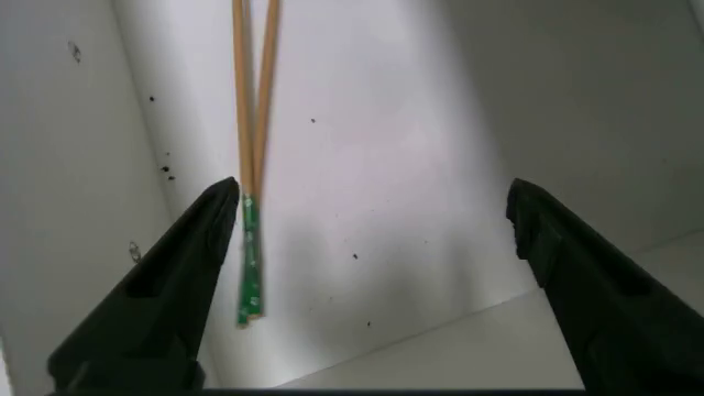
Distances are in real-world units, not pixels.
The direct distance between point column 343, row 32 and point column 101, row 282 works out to 17.7 cm.
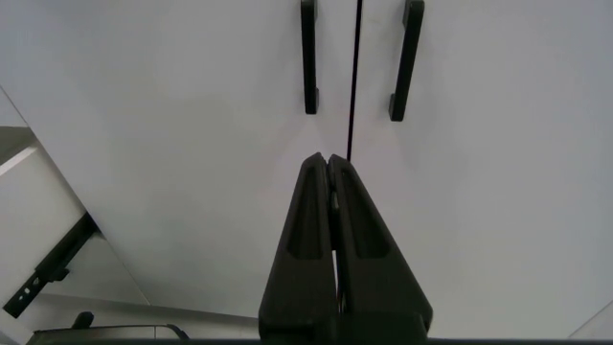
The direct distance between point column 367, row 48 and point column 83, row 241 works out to 49.3 cm.
